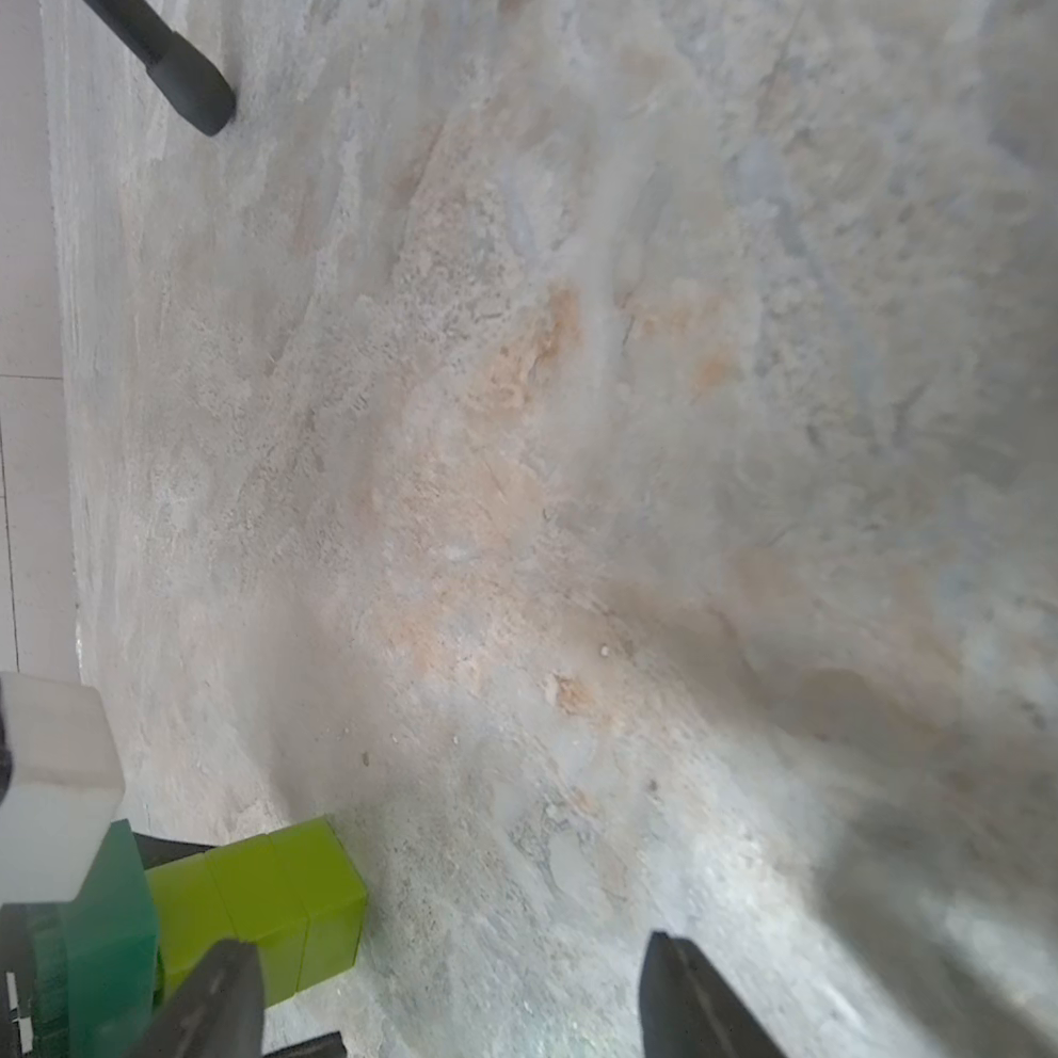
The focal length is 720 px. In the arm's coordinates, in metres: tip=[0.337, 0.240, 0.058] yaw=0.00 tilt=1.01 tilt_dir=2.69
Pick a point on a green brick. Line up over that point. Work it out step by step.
Green brick: pixel (318, 869)
Spot straight below the gripper: (663, 870)
Offset right in the image: about -0.118 m
Offset up in the image: about -0.047 m
Image right, in the arm's axes = (cos(yaw), sin(yaw)) = (cos(0.00), sin(0.00)) = (1.000, 0.000)
Image up, in the arm's axes = (-sin(yaw), cos(yaw)) = (0.000, 1.000)
Move = offset right * image right + offset up * image up = -0.118 * (1.000, 0.000) + (-0.047) * (0.000, 1.000) = (-0.118, -0.047) m
Goal = tip + move = (0.337, 0.240) + (-0.118, -0.047) = (0.219, 0.193) m
Length of the move = sqrt((-0.118)^2 + (-0.047)^2) = 0.127 m
Lined up before moving (within 0.02 m)? 0.127 >= 0.02, so no
